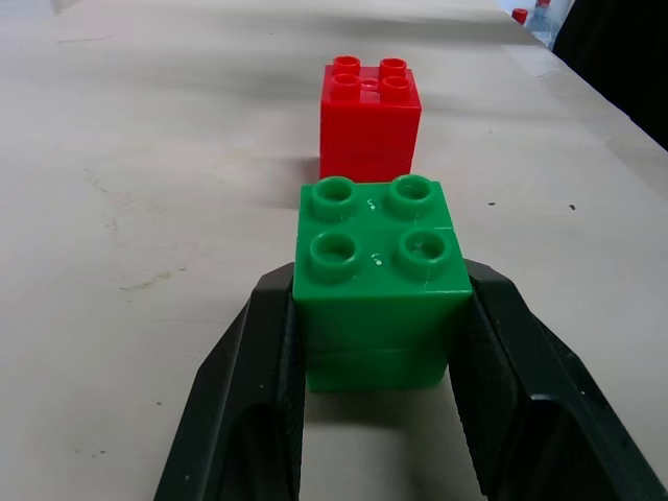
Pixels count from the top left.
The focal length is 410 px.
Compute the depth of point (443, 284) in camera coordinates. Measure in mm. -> 74mm
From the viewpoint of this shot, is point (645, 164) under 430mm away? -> yes
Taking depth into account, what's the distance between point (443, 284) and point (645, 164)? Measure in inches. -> 6.5in
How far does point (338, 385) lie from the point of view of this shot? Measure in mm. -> 88mm
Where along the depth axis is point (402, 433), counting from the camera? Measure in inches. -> 3.4in
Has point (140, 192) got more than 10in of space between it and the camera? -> no
